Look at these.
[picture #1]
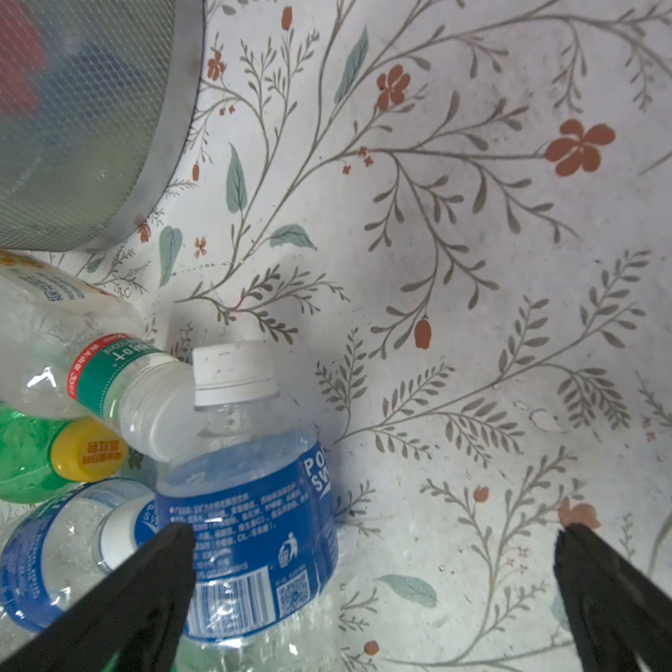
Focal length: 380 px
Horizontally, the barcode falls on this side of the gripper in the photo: left
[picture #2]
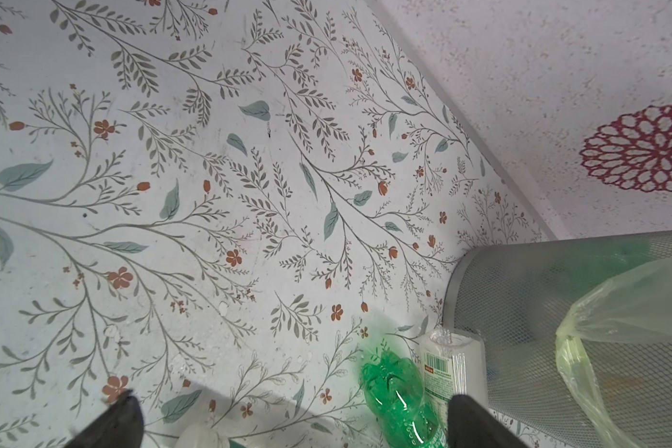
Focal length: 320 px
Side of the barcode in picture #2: right.
